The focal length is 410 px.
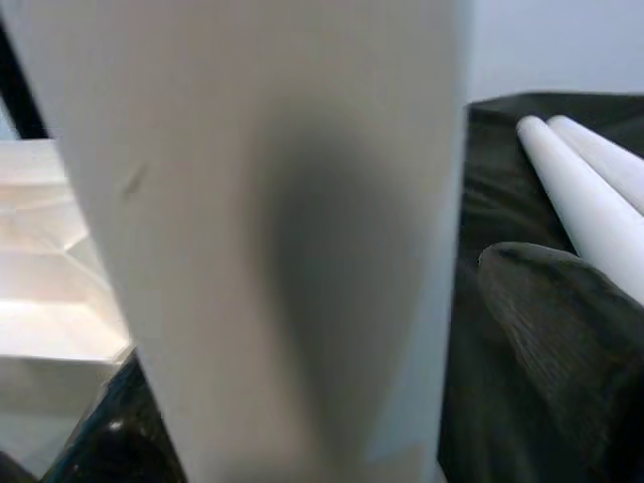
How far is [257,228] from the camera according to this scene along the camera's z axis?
2.65 inches

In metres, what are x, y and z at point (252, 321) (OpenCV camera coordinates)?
(-0.011, 0.014, 0.066)

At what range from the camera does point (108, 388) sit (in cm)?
7.8

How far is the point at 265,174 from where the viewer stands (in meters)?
0.076

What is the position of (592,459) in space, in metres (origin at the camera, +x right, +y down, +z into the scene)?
(0.044, 0.037, 0.067)

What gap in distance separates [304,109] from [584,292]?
0.064 metres

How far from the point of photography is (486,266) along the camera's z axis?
83 millimetres

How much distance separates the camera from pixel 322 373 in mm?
65

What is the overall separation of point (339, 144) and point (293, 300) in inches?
1.45

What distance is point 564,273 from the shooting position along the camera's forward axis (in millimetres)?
79

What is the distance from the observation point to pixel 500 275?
79mm

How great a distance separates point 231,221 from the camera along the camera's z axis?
74 mm

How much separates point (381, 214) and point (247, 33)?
4.9 cm

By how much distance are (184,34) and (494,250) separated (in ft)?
0.252

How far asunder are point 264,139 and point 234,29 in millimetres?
23

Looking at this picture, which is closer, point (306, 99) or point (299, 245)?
point (299, 245)

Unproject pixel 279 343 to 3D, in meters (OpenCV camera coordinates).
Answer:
(-0.007, 0.017, 0.064)

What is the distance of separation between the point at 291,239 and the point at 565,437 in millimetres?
58

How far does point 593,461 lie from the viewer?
6.7 cm
